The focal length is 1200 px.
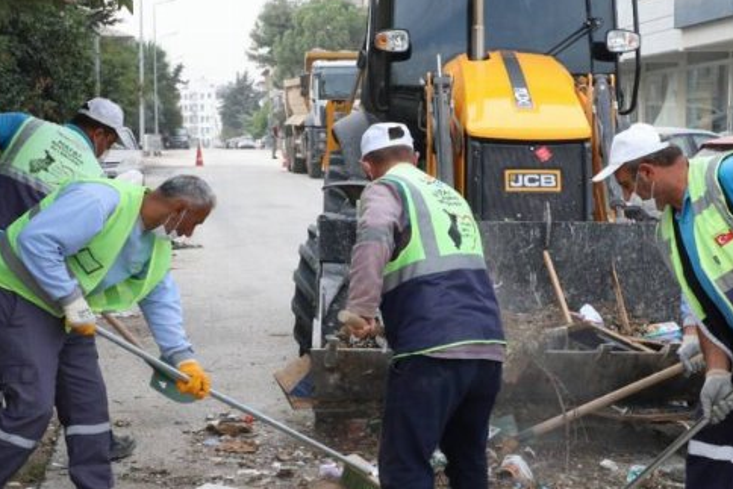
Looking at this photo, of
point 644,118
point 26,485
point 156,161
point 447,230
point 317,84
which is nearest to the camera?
point 447,230

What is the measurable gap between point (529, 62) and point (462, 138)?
2.45ft

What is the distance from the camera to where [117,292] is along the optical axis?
483cm

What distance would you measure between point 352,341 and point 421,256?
155 cm

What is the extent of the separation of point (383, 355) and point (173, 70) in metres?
65.9

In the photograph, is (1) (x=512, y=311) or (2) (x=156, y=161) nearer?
(1) (x=512, y=311)

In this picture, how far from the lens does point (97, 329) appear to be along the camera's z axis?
4.62 meters

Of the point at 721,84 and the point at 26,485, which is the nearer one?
the point at 26,485

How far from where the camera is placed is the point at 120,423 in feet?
22.1

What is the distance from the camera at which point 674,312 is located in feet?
20.2

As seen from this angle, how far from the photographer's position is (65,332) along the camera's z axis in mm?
4755

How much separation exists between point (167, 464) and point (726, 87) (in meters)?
21.4

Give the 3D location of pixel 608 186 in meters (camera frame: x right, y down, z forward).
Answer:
(1.37, -0.33, 6.72)

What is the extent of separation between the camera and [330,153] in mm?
8783

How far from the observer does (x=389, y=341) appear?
4.36 m

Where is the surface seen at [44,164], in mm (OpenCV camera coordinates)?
(-1441, -359, 5416)

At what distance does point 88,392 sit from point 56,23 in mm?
22855

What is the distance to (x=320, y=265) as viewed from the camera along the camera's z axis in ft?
20.9

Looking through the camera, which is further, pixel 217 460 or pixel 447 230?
pixel 217 460

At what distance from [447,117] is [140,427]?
7.93 feet

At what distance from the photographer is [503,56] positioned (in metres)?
6.96

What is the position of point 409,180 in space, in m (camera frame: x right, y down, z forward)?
(0.16, -0.23, 4.34)

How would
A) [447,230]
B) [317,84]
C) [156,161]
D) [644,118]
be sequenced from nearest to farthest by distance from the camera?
[447,230]
[317,84]
[644,118]
[156,161]
